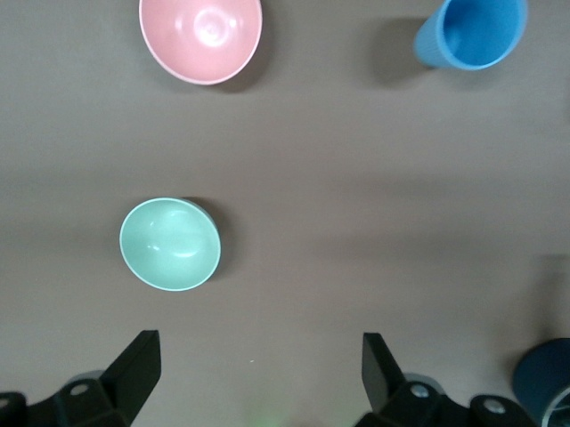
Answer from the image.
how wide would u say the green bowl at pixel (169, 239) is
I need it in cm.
13.5
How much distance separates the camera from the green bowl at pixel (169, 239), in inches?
20.3
